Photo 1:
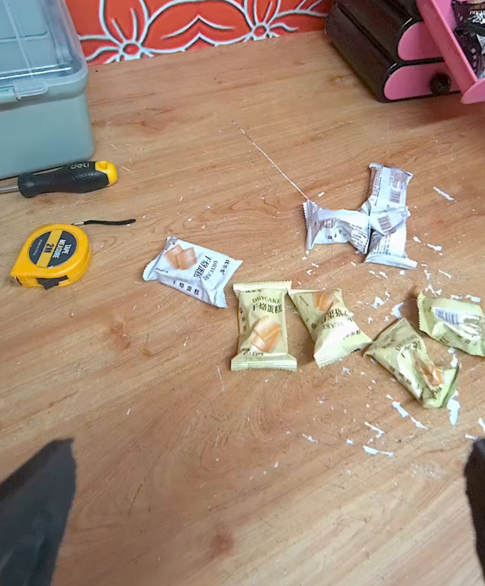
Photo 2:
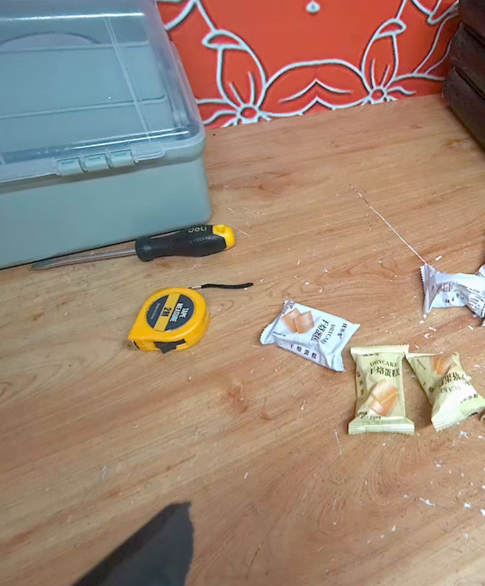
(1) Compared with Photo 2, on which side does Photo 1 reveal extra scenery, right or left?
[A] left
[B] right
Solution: B
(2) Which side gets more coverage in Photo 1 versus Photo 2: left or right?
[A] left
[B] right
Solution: B
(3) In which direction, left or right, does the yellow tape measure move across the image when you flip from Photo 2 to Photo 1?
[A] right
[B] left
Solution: B
